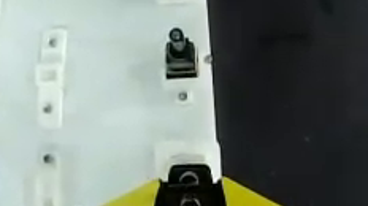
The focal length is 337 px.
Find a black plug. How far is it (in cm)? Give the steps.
Location: (178, 54)
Edge pixels: (181, 29), (181, 78)
Size in the image = 78 - 29 = 49 px
Actual size: about 2.5 cm
Depth = focal length * actual size / size in the image = 337 * 2.5 / 49 = 17.2 cm
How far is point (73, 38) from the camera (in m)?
0.192
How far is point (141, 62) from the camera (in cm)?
19.1
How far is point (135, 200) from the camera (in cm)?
9.3
